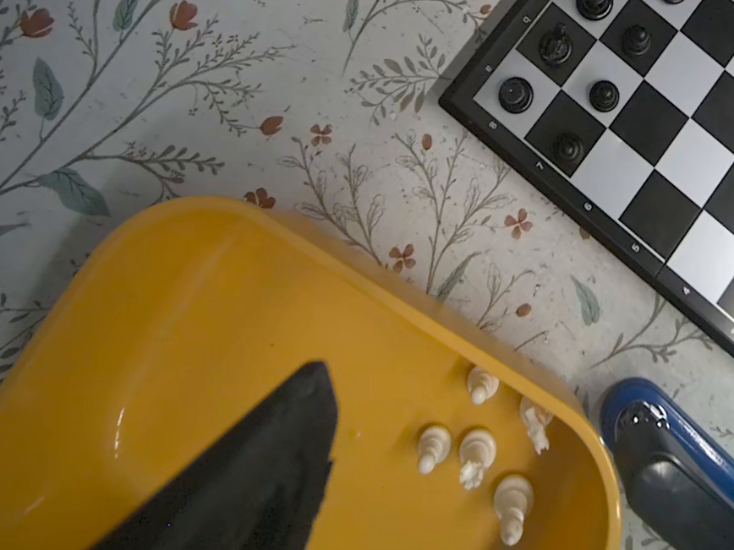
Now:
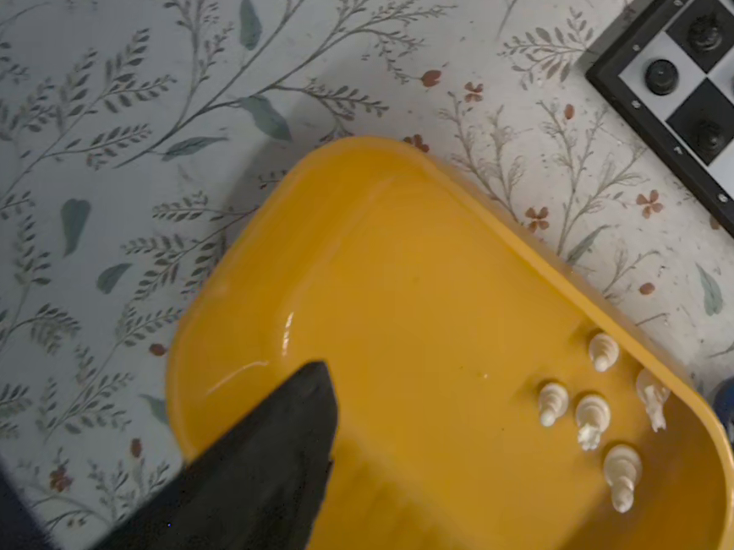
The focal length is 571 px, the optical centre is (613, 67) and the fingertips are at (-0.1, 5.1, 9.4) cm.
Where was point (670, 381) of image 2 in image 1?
[549, 404]
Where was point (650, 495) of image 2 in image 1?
[544, 520]
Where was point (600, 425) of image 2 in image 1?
[484, 460]
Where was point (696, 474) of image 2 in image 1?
[585, 489]
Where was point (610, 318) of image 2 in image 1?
[484, 351]
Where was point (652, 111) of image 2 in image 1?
[510, 130]
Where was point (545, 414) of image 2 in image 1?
[425, 461]
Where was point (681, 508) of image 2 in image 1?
[573, 527]
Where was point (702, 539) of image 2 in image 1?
out of view
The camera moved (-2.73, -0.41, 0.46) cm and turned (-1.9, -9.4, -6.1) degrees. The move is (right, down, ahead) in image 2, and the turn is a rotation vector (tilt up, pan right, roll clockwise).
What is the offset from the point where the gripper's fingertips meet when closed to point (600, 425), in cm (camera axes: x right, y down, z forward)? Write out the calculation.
In image 1: (484, 460)
Lens distortion: small
Corrected for the turn = (484, 460) rotated by (1.9, 9.4, 6.1) degrees = (544, 412)
Disparity in x = 544 - 600 = -56 px
Pixels from centre = 544 - 613 = -69 px
Depth = (focal length * move right - pixels from centre * move ahead) / disparity = (571 * (-2.73) - (-69) * 0.46) / (-56) = (-1558.83 - (-31.74)) / (-56) = -1527.09 / (-56) = 27.3 cm
Right of the camera ~ -0.6 cm
Down from the camera ~ 16.0 cm
Offset = (right, down, depth) - fingertips = (-0.6, 16.0, 27.3) - (-0.1, 5.1, 9.4) = (-0.5, 10.9, 17.9) cm
Is that point where the fingertips would close? no
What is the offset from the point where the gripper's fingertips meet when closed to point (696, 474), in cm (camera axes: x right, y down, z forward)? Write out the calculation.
In image 1: (585, 489)
Lens distortion: small
Corrected for the turn = (585, 489) rotated by (1.9, 9.4, 6.1) degrees = (636, 460)
Disparity in x = 636 - 696 = -60 px
Pixels from centre = 636 - 613 = 23 px
Depth = (focal length * move right - pixels from centre * move ahead) / disparity = (571 * (-2.73) - 23 * 0.46) / (-60) = (-1558.83 - 10.58) / (-60) = -1569.41 / (-60) = 26.2 cm
Right of the camera ~ 3.8 cm
Down from the camera ~ 17.5 cm
Offset = (right, down, depth) - fingertips = (3.8, 17.5, 26.2) - (-0.1, 5.1, 9.4) = (3.9, 12.4, 16.8) cm
Is that point where the fingertips would close? no
